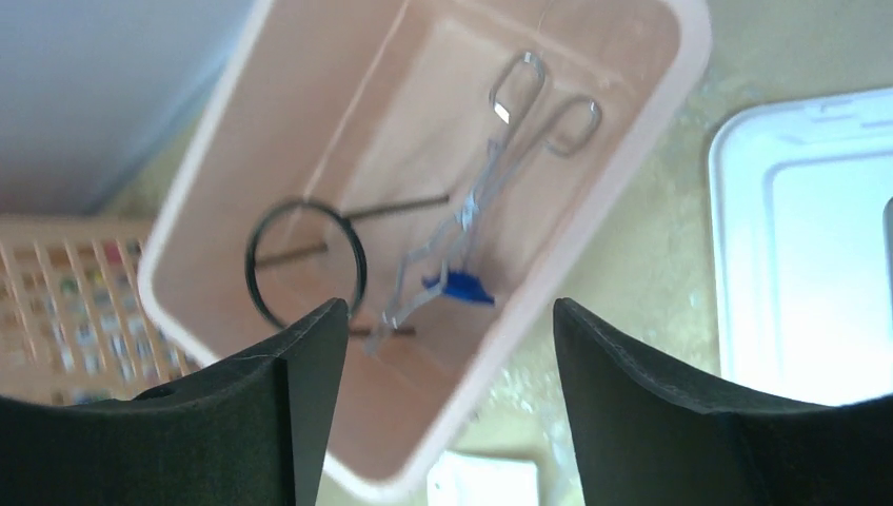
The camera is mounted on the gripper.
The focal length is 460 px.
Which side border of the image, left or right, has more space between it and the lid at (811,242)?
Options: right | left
left
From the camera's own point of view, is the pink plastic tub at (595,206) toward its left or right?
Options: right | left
right
